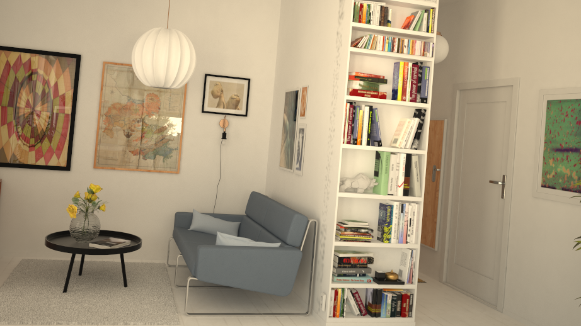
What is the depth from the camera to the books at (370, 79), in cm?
425.9
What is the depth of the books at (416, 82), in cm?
435.0
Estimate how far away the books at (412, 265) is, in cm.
431.7
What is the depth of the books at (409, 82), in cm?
433.4
